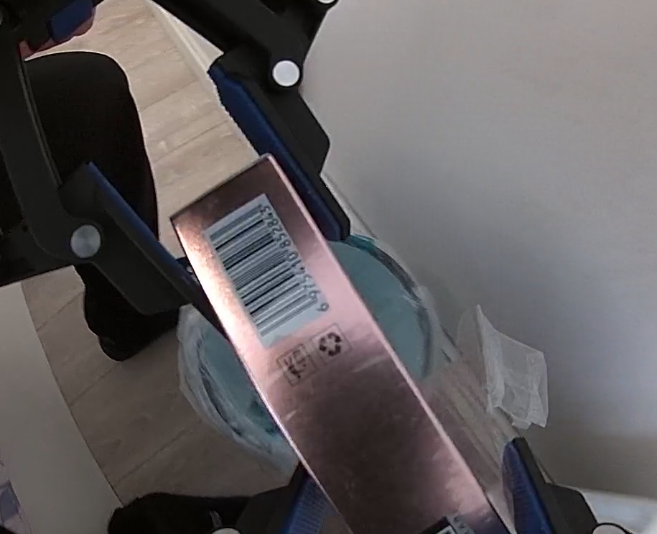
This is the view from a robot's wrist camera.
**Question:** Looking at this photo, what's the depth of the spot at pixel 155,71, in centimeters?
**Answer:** 104.8 cm

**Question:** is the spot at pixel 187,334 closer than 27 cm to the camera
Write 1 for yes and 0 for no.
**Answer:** 0

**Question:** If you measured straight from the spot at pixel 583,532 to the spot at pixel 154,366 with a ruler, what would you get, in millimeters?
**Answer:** 776 mm

